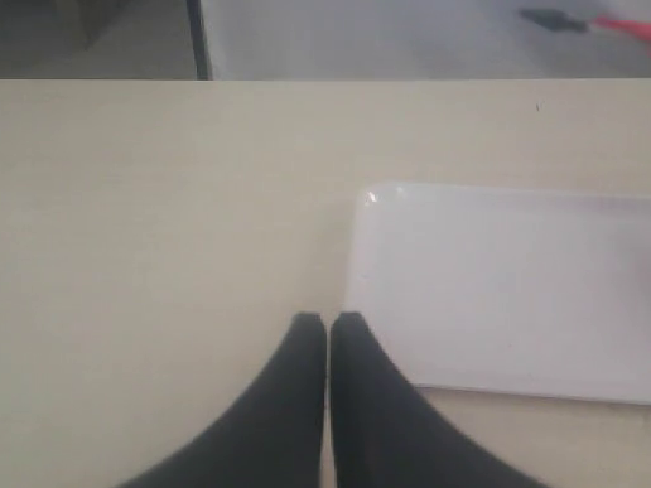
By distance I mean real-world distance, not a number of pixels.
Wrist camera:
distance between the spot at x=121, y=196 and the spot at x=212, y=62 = 39.7 cm
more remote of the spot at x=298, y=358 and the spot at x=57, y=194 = the spot at x=57, y=194
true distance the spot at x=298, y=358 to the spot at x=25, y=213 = 43.7 cm
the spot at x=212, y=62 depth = 82.8 cm
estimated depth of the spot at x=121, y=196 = 48.9 cm
